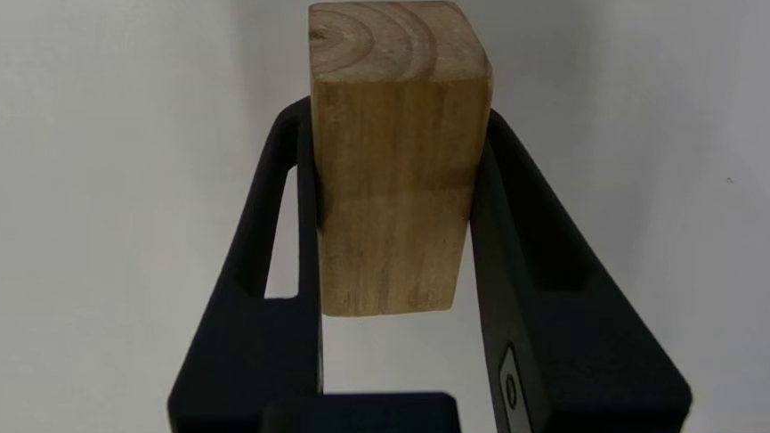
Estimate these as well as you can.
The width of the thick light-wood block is three centimetres.
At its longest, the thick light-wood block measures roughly six centimetres.
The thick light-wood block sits ten centimetres from the camera.
